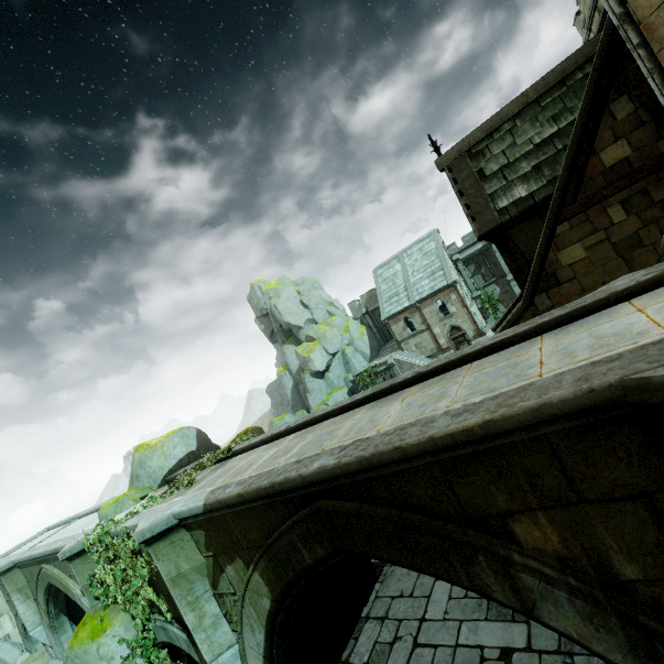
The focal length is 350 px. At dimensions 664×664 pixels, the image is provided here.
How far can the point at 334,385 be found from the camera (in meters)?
41.8

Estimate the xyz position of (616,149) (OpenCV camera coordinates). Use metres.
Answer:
(6.82, -4.38, 8.47)

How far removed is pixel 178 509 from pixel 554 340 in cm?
753

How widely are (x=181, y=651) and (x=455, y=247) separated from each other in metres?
41.4

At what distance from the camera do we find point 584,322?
18.6 feet

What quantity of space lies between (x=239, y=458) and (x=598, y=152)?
496 inches

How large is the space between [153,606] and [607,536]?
34.4 feet

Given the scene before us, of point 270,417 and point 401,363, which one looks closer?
point 401,363

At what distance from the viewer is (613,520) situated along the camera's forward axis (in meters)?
3.25

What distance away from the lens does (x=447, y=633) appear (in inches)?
287

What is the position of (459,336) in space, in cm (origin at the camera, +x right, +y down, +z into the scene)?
(1424, 53, 3921)

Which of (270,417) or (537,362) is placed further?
(270,417)

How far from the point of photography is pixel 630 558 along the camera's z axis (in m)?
3.26

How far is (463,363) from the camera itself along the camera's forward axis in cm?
698

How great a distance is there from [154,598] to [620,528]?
9682mm

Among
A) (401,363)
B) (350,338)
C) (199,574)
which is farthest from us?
(350,338)

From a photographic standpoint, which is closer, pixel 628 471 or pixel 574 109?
pixel 628 471

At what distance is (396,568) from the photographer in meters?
9.95

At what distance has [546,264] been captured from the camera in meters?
9.68

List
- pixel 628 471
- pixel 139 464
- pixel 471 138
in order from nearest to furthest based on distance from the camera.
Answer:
1. pixel 628 471
2. pixel 471 138
3. pixel 139 464

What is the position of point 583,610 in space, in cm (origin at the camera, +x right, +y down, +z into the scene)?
(249, 276, 345)

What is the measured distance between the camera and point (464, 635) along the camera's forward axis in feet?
23.1

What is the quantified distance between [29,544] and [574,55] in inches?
1329
